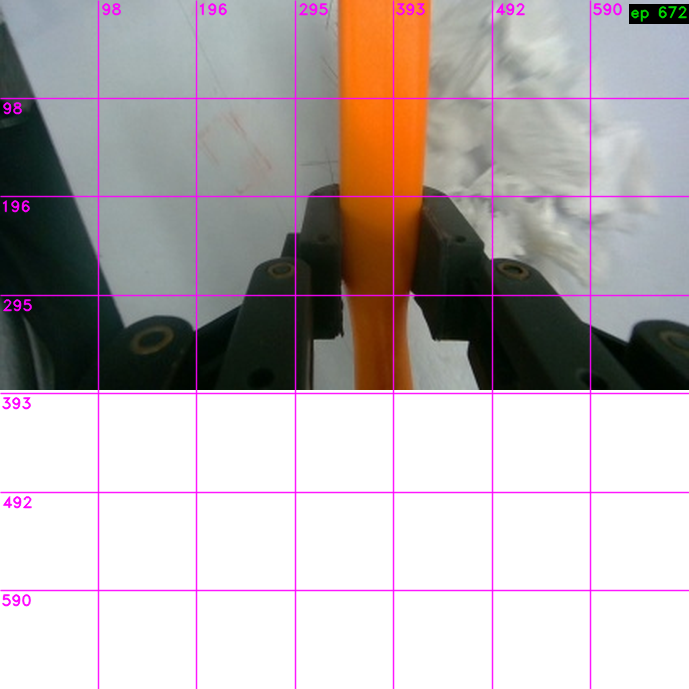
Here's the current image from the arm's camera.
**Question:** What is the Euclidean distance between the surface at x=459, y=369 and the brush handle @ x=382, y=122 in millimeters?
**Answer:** Around 149 millimeters.

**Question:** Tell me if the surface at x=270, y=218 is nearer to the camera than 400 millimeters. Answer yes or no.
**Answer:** Yes.

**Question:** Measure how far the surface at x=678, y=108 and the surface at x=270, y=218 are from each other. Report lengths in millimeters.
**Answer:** Around 219 millimeters.

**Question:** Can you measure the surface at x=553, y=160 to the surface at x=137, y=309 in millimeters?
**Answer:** Around 239 millimeters.

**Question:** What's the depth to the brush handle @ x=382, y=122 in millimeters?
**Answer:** Around 82 millimeters.

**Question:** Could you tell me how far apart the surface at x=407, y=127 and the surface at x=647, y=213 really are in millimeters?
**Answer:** Around 166 millimeters.

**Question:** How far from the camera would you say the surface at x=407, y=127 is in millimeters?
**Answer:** Around 83 millimeters.

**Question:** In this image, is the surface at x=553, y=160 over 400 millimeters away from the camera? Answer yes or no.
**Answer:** No.

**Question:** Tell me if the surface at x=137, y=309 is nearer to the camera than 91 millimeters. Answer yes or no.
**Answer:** No.

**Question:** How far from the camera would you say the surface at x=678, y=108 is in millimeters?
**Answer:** Around 179 millimeters.

